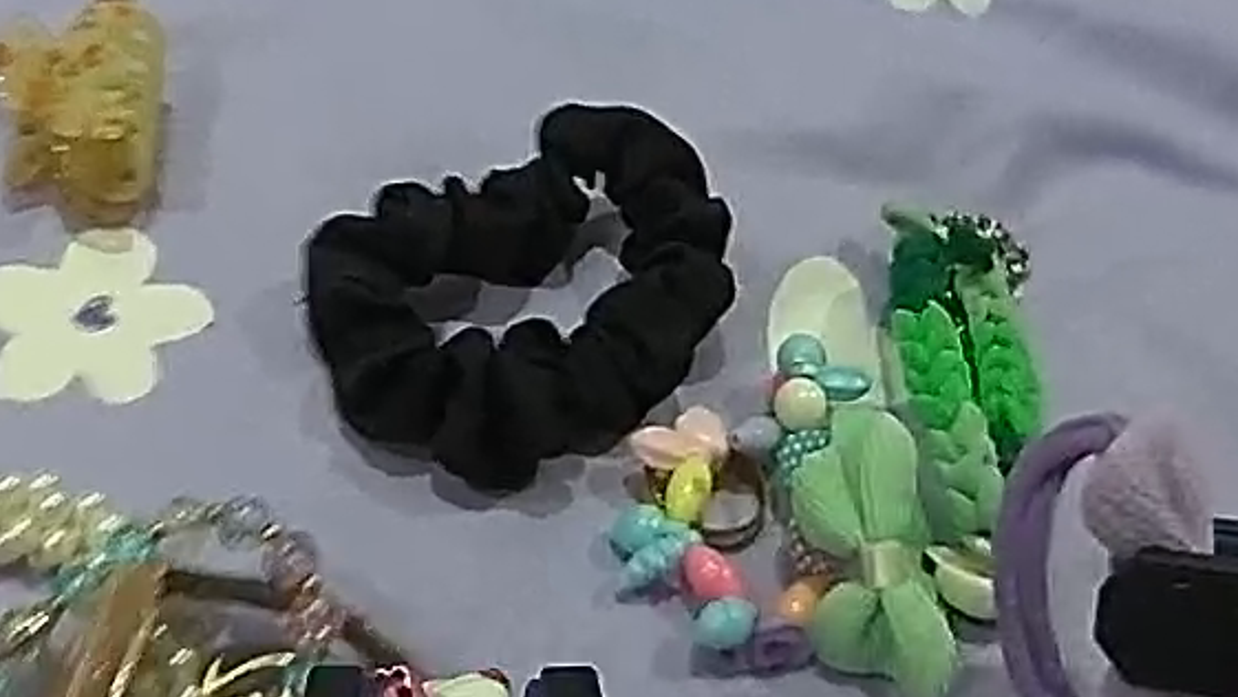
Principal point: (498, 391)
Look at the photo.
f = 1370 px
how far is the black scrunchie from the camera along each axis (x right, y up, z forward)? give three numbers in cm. (1.5, 1.4, 25.9)
